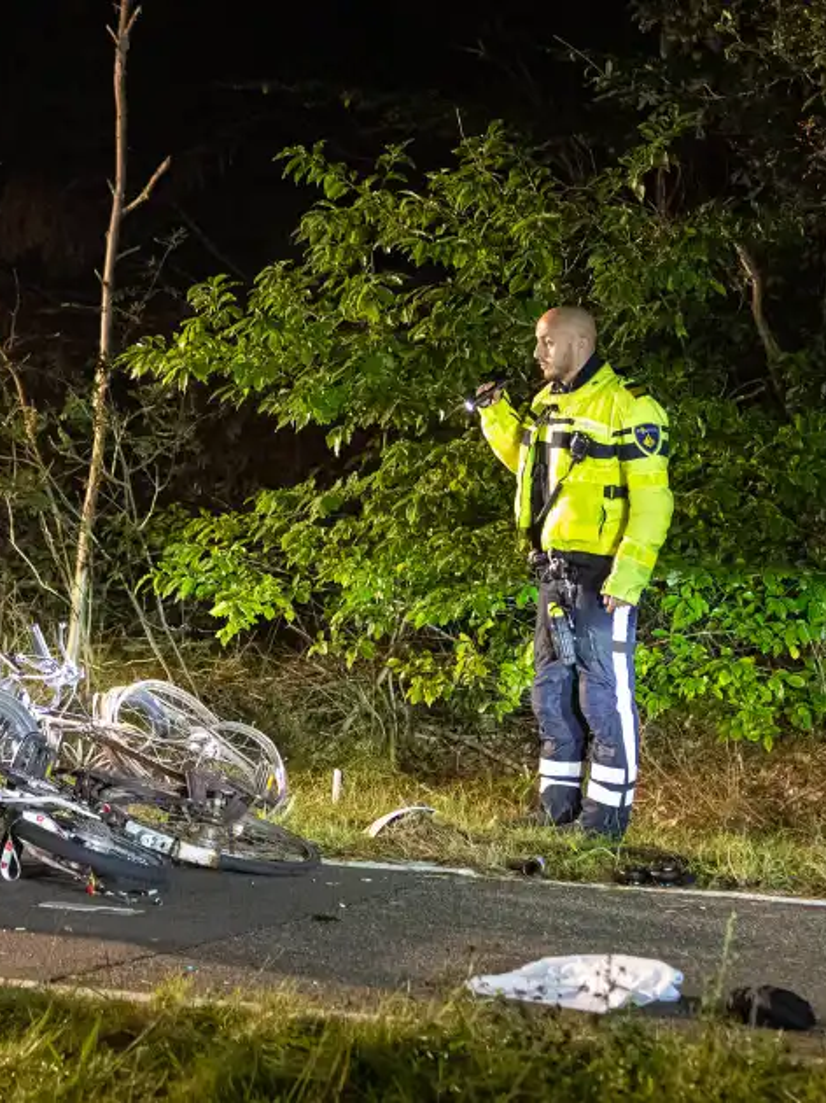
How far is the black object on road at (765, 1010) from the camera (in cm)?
466.0
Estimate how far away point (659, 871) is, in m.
6.711
